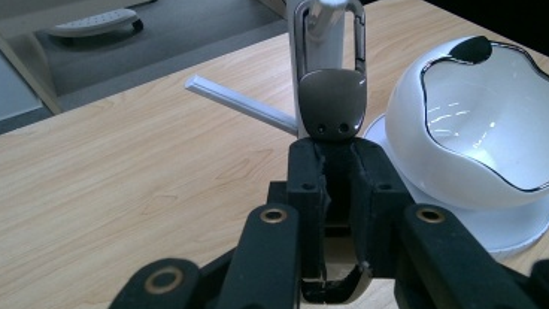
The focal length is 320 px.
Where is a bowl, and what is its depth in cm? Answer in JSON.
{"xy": [482, 115], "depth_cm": 28.5}
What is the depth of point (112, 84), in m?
1.420
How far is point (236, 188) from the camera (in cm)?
29.3
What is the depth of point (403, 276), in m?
0.076
